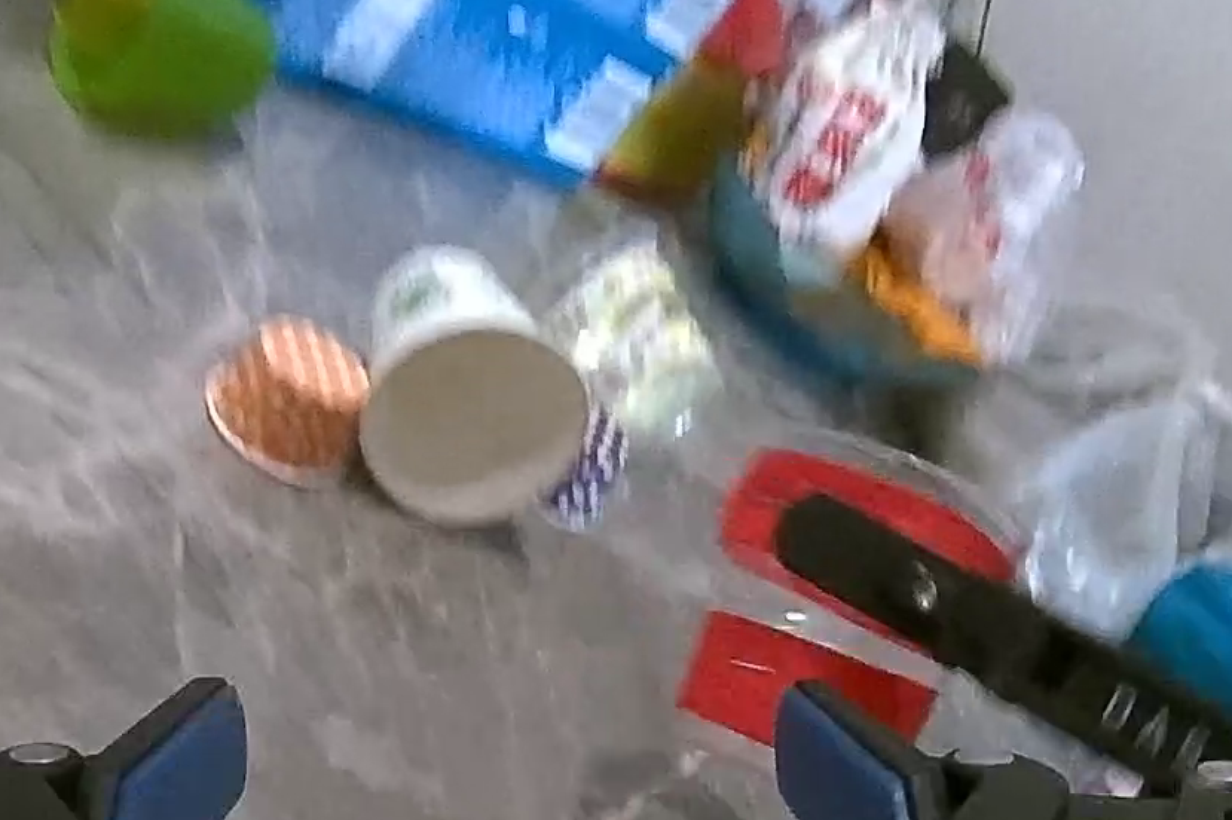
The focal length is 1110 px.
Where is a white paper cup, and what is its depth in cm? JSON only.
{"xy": [471, 427], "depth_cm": 34.5}
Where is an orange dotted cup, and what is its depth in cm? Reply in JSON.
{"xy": [289, 400], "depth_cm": 32.2}
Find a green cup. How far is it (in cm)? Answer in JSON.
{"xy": [156, 51], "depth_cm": 41.6}
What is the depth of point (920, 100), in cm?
69.8
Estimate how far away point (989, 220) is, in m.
0.703
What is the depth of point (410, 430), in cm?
34.1
